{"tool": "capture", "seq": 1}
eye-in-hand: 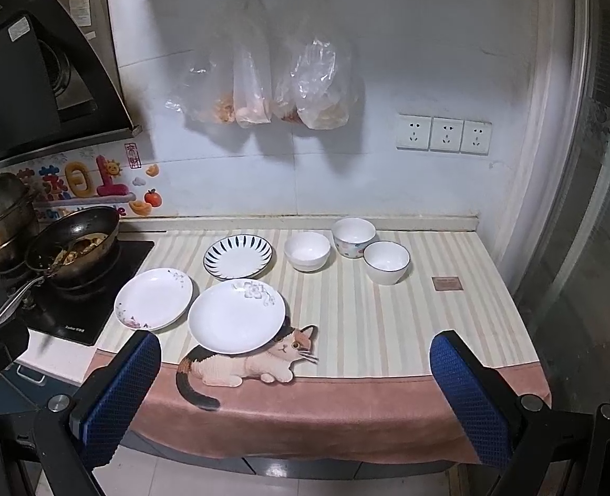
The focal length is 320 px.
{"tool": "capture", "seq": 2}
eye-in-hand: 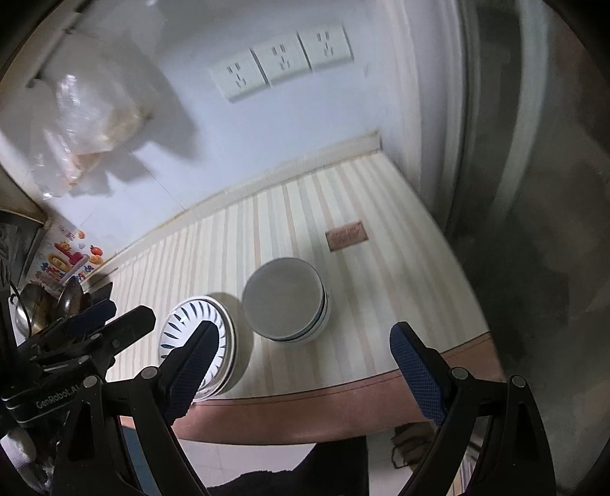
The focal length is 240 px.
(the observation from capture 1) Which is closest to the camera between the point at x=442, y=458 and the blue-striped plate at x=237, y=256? the point at x=442, y=458
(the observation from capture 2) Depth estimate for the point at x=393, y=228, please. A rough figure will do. about 41 cm
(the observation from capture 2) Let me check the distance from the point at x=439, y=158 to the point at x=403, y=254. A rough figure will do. about 24 cm
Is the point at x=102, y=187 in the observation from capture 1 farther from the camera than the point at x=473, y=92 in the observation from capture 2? yes
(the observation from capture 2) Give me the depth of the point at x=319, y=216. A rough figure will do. about 48 cm
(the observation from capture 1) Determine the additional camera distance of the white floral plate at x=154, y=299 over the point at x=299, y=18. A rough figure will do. about 17 cm
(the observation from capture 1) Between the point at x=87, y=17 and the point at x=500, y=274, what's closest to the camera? the point at x=87, y=17
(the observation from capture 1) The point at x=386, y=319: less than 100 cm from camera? yes
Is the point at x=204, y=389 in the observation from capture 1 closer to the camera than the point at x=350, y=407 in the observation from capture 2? no
